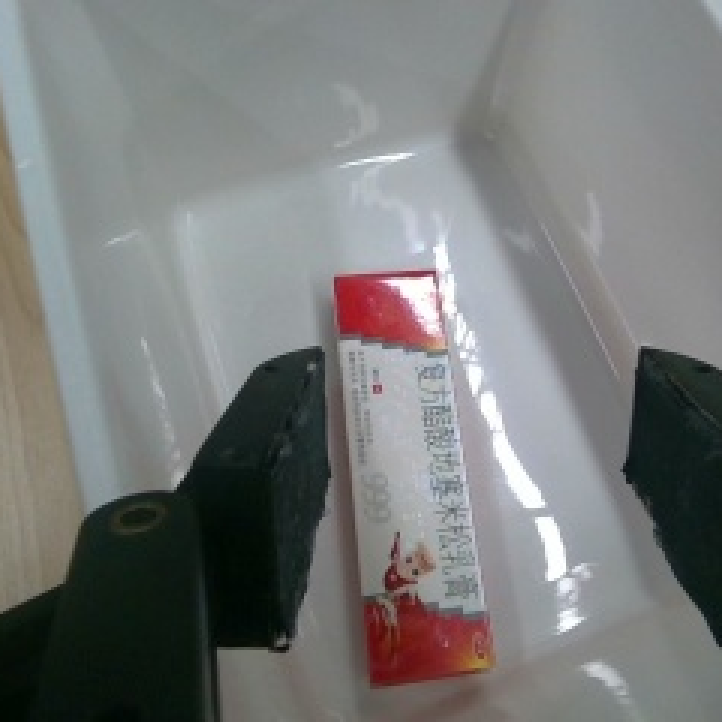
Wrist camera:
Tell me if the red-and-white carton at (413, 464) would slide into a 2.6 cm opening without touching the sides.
Nope
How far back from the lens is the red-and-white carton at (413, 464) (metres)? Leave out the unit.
0.228
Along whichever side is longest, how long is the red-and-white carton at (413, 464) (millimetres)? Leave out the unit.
142
